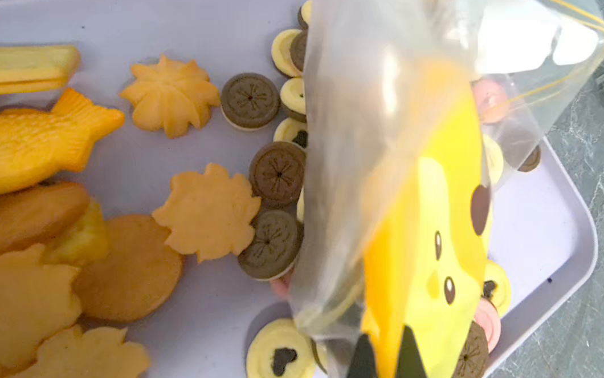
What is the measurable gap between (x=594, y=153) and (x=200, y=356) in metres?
0.296

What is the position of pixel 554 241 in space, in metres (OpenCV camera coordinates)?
(0.168, 0.034, 0.233)

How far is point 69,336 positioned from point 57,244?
3.2 cm

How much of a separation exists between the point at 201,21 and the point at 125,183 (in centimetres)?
9.6

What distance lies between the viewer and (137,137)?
0.686 ft

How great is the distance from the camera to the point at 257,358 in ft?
0.611

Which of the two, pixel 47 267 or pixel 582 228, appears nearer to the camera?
pixel 47 267

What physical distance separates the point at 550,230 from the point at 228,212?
203 mm

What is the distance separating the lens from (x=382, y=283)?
0.257ft

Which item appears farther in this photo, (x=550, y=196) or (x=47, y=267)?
(x=550, y=196)

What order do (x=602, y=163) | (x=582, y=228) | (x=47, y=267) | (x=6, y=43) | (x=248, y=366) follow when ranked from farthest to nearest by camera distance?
(x=602, y=163), (x=582, y=228), (x=6, y=43), (x=248, y=366), (x=47, y=267)

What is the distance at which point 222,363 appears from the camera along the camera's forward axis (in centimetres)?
18.9

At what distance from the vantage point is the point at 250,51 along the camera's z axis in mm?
233

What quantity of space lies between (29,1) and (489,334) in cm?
28.4

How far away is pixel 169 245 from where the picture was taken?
0.183m

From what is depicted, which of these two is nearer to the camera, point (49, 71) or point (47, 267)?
point (47, 267)

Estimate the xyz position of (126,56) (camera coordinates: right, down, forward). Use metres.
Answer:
(-0.090, -0.067, 0.220)

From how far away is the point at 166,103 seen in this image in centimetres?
20.6

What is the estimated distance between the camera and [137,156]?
8.14 inches

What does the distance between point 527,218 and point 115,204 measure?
0.773 feet

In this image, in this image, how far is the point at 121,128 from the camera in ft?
0.688

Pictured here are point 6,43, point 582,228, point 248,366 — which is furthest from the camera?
point 582,228

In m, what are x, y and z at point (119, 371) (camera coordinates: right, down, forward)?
(-0.064, 0.061, 0.169)
